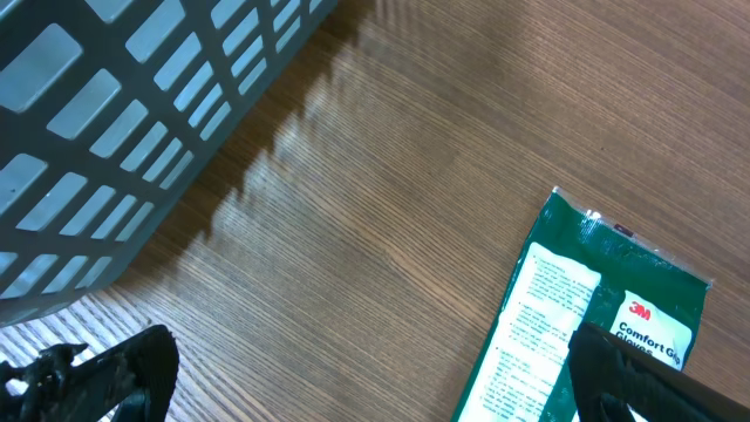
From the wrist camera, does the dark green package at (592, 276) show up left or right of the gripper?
right

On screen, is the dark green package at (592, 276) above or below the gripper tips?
above

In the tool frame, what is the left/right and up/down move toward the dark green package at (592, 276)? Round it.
right by 15 cm, then down by 9 cm

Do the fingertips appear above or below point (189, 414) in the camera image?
above

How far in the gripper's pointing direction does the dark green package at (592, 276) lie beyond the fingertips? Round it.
~15 cm

